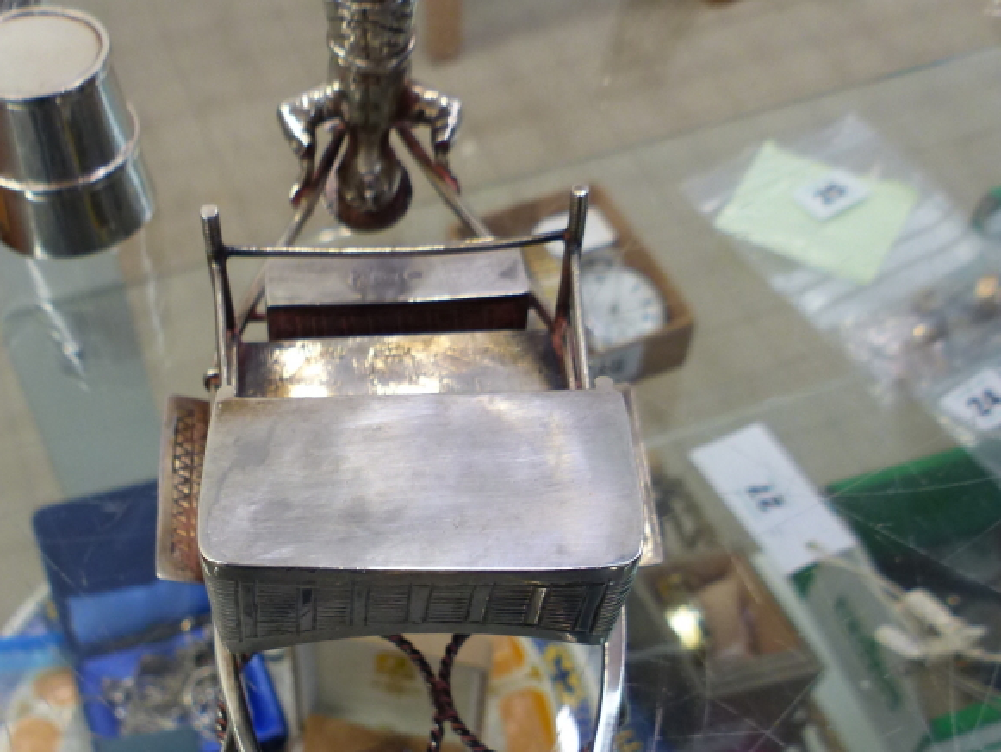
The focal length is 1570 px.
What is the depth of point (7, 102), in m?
0.618
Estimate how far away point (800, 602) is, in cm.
64.9
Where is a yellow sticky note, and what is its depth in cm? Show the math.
Pixel: (807, 218)
Edges: (733, 194), (898, 233)
Apparent span = √((898 − 733)² + (233 − 194)²) = 170 px
Real span ≈ 8.3 cm
Depth = focal length × real span ÷ apparent span = 1570 × 8.3 ÷ 170 = 76.7 cm
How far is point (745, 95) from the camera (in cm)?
82.2
